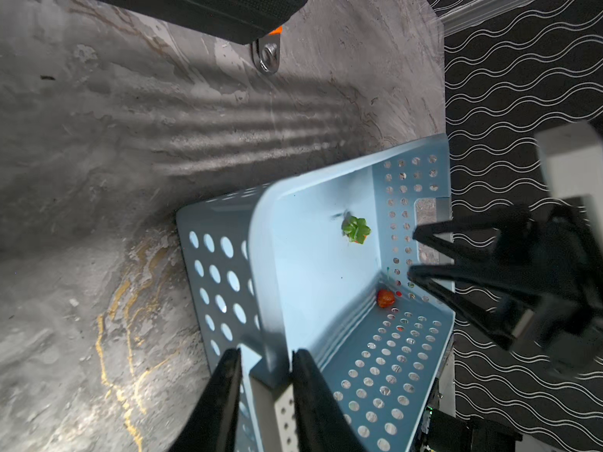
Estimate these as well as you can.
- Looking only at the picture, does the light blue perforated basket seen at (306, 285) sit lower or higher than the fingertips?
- In the picture, the light blue perforated basket seen at (306, 285) appears higher than the fingertips.
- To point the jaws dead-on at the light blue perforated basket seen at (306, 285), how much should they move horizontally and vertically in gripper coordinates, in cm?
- The gripper should go 3.3 cm to the right and 6.7 cm down.
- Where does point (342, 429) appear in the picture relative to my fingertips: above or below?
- Point (342, 429) appears below the fingertips in the picture.
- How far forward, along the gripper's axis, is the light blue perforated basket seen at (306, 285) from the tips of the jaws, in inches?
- Around 4.9 in to go.
